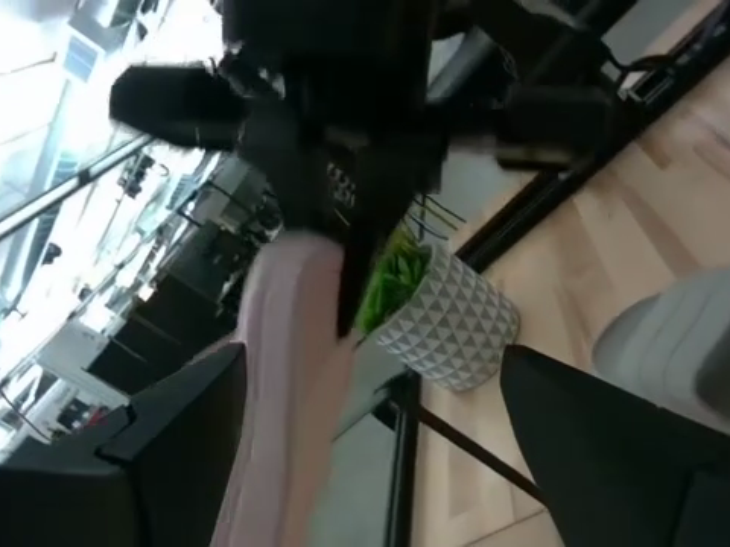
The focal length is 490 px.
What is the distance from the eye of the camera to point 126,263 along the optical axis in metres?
4.51

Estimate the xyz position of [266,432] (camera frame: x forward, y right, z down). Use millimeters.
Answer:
(170, -35, 56)

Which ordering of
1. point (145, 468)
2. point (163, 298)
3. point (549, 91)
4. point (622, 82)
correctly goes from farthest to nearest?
point (163, 298)
point (622, 82)
point (549, 91)
point (145, 468)

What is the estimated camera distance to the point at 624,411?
0.07 m

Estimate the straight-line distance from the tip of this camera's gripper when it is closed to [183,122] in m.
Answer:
0.13

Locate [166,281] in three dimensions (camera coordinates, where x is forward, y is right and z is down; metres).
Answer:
(4.559, -1.889, 0.079)

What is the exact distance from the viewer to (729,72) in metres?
0.50

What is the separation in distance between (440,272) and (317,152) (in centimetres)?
35.6

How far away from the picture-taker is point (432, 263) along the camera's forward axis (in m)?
0.53

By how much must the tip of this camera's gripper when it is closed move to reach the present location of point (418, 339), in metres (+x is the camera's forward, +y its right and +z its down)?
(0.418, 0.054, 0.050)

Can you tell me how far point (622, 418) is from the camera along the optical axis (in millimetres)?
72

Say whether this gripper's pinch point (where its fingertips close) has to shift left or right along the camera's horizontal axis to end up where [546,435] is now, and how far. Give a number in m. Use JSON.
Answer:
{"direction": "right", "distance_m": 0.029}

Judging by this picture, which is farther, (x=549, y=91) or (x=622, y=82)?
(x=622, y=82)

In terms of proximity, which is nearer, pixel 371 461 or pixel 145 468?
pixel 145 468

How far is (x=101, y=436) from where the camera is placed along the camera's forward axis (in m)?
0.06

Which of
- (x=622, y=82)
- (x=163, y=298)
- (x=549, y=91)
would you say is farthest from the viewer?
(x=163, y=298)

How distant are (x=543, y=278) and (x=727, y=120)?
214mm

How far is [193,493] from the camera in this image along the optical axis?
0.07 m

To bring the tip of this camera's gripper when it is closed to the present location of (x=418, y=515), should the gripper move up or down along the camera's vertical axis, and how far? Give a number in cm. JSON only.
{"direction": "down", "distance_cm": 22.0}

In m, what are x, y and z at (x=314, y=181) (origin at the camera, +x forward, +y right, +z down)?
(0.187, -0.020, -0.035)

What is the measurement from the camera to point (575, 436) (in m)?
0.08

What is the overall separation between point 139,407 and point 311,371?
0.376ft

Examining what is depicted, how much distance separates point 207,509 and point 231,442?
1.3 centimetres

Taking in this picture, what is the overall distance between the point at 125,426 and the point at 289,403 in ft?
0.36

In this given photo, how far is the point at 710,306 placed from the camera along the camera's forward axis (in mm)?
291

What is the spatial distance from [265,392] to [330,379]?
0.104 ft

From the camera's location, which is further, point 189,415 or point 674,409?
point 674,409
